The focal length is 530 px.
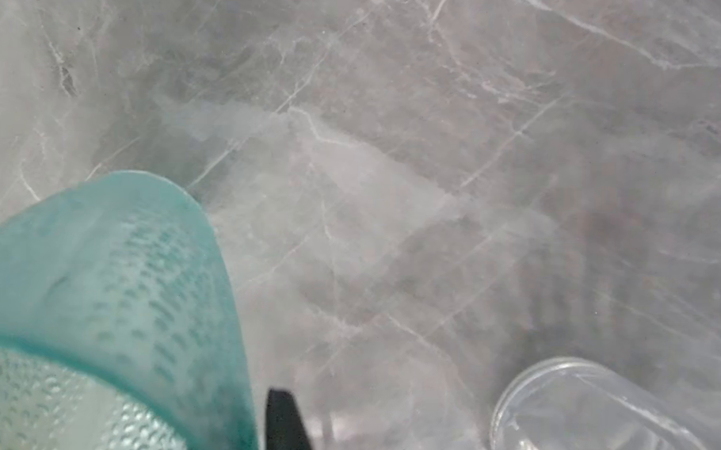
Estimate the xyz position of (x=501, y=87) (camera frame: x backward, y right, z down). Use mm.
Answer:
(-216, 52, -51)

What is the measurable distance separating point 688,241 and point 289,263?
0.484 ft

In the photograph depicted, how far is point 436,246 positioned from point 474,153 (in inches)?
1.45

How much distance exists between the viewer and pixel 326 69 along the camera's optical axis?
20.7 centimetres

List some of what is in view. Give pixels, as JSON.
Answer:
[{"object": "pale blue glass", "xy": [26, 378]}]

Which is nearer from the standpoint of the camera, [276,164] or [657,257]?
[276,164]

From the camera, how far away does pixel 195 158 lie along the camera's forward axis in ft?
0.679

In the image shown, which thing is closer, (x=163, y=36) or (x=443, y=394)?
(x=163, y=36)

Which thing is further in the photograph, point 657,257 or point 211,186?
point 657,257

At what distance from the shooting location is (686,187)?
0.230 meters

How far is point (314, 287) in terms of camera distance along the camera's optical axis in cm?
22.2

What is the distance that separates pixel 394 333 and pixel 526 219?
0.212ft

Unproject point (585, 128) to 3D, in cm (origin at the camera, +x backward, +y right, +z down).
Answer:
(-22.2, 8.2, -3.6)

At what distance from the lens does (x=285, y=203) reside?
214 mm

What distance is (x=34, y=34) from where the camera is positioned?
189mm

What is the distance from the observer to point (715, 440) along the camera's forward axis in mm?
248

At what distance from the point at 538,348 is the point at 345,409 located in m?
0.076

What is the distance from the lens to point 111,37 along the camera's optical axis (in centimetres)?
19.4
